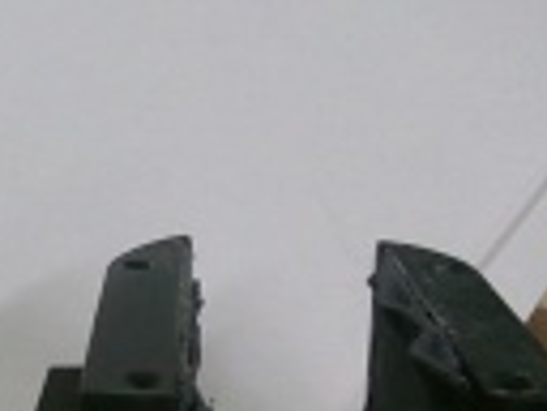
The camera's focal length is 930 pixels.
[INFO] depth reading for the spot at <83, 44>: 150 mm
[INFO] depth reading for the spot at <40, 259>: 117 mm
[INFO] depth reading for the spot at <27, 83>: 140 mm
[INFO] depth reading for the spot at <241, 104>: 153 mm
